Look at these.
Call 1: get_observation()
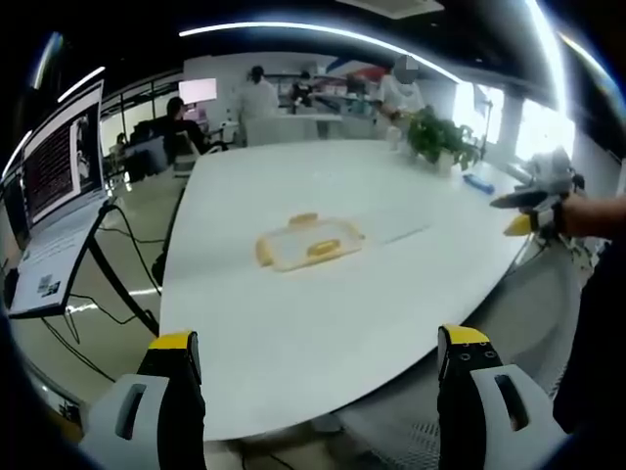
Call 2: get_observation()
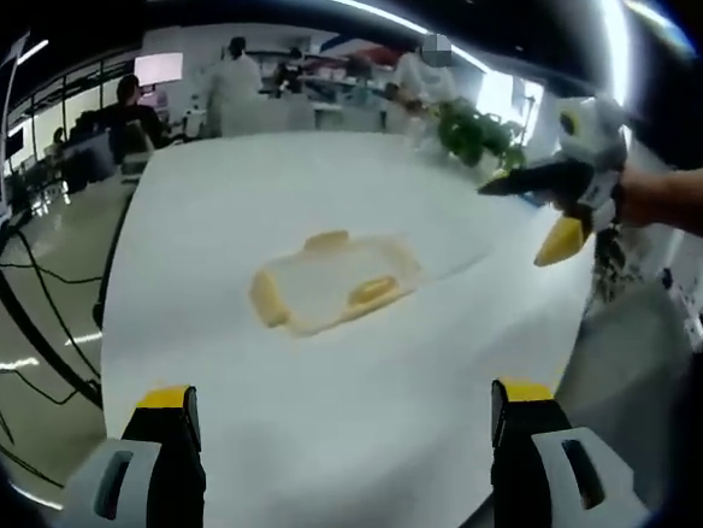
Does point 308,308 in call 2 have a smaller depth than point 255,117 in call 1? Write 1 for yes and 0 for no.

1

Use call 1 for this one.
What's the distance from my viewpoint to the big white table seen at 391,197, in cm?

58.2 cm

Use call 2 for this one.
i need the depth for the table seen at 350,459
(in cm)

14.7 cm

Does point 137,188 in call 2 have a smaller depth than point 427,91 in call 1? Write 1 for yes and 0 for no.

1

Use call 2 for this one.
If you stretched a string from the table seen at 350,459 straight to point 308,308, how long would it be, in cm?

15.3 cm

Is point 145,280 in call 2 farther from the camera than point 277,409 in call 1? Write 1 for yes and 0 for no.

1

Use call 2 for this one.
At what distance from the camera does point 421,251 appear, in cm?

37.5 cm

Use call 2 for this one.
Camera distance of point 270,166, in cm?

57.8 cm

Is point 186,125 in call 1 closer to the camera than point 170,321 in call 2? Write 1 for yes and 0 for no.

0

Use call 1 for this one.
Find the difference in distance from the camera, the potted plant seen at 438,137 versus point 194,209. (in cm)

24.6 cm

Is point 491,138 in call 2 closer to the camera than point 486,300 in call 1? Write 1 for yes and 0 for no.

0

